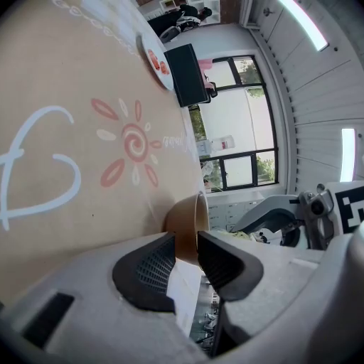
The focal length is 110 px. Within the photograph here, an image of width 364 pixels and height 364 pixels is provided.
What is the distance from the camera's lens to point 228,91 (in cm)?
211.1

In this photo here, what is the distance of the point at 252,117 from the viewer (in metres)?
2.17

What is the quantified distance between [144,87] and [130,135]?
10.1 centimetres

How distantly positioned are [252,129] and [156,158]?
3.09 meters

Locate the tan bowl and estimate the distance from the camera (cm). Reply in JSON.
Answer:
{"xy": [187, 226], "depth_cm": 11.9}

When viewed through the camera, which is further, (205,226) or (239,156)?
(239,156)

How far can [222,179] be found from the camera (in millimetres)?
2870

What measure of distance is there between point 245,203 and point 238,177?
0.82m

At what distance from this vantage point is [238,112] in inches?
88.21

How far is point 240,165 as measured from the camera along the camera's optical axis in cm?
262.2

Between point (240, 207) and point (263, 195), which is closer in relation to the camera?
point (240, 207)

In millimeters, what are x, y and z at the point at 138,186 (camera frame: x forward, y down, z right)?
(109, 5, -46)

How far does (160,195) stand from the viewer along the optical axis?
5.95 inches

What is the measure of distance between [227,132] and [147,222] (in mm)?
2954

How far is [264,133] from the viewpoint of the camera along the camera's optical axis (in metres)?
2.21

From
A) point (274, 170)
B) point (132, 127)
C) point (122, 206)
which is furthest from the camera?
point (274, 170)

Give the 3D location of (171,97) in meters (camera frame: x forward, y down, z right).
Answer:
(0.253, -0.235, -0.031)

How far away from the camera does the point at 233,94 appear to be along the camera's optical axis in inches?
83.16
